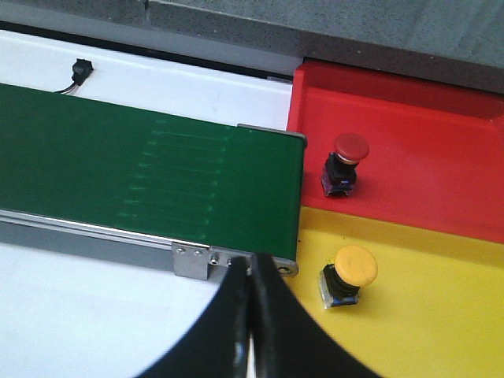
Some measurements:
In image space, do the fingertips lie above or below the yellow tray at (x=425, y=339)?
above
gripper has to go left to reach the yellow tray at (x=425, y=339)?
no
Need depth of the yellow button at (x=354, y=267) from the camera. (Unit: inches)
13.2 in
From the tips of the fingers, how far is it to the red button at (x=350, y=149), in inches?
12.5 in
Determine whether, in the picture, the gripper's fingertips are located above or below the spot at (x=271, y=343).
above
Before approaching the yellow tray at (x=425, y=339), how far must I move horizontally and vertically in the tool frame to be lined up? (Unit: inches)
right by 6.5 in, then down by 8.1 in
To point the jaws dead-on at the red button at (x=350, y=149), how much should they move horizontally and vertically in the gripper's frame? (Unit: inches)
right by 4.0 in, then down by 1.7 in
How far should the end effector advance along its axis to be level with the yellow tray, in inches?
8.0 in
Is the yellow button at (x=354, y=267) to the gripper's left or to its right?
right
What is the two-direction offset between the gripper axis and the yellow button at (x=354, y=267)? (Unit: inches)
right by 3.4 in, then down by 4.6 in
